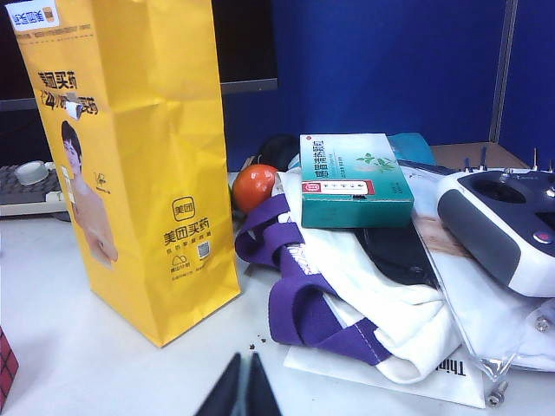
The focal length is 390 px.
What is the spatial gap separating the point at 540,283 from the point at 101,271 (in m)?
0.377

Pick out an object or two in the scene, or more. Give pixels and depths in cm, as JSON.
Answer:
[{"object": "cube", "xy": [4, 368], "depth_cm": 32.0}, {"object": "purple-white cloth bag", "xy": [321, 287], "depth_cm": 32.1}]

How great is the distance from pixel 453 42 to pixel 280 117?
0.999ft

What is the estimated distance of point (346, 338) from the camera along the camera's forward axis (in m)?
0.299

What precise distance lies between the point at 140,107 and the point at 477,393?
0.318 meters

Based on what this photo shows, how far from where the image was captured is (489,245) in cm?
32.2

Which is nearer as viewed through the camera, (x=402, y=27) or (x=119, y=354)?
(x=119, y=354)

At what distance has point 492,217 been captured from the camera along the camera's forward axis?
12.79 inches

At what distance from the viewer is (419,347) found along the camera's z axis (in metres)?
0.281

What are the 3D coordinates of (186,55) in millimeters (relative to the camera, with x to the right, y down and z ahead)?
(-74, -116, 303)

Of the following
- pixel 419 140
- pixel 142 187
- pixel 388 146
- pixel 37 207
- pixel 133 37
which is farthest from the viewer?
pixel 419 140

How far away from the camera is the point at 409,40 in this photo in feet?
2.095

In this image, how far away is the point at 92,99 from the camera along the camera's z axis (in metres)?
0.281

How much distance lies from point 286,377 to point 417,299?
0.123 metres

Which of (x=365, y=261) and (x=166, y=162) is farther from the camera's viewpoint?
(x=365, y=261)

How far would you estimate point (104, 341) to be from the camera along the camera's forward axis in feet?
1.207

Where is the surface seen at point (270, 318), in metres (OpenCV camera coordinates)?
(-0.010, 0.093, 0.328)

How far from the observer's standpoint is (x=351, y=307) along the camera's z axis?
31.3 centimetres
